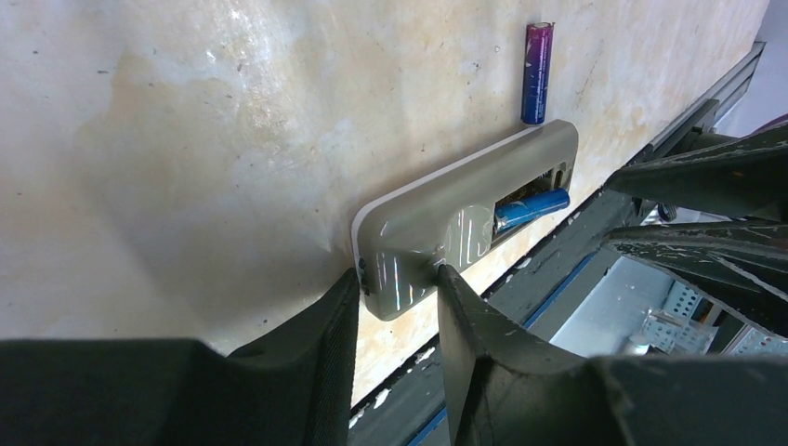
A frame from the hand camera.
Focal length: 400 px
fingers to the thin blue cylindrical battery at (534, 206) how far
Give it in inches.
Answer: 2.9 in
